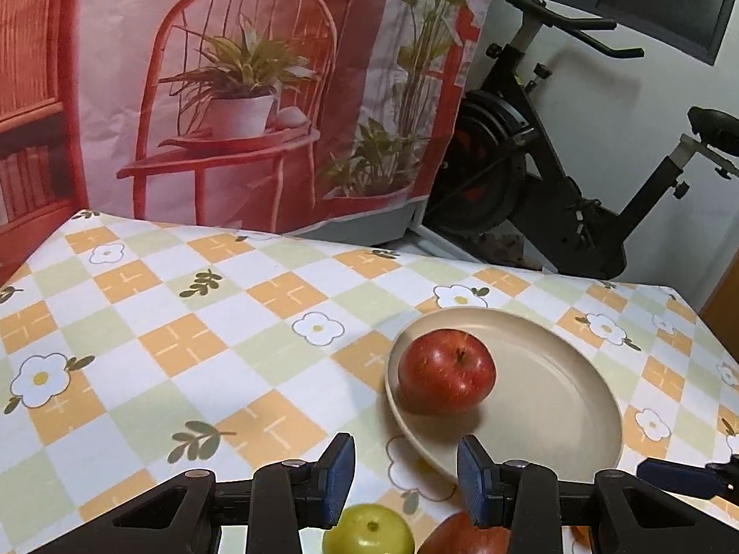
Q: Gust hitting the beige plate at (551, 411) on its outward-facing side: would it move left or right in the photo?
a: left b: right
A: a
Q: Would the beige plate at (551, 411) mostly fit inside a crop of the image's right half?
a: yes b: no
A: a
